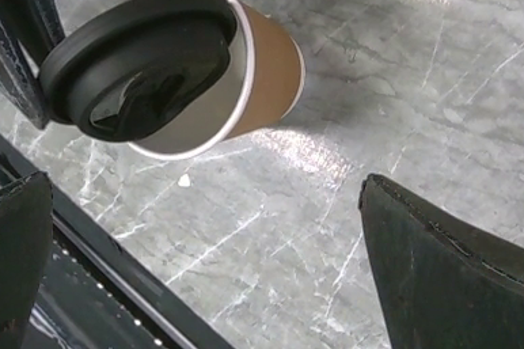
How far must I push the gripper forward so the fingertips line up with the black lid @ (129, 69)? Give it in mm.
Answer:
57
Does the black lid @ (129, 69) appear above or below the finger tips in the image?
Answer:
Above
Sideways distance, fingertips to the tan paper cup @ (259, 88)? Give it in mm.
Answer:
right: 20
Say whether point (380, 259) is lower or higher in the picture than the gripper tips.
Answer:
Lower
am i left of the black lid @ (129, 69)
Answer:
No
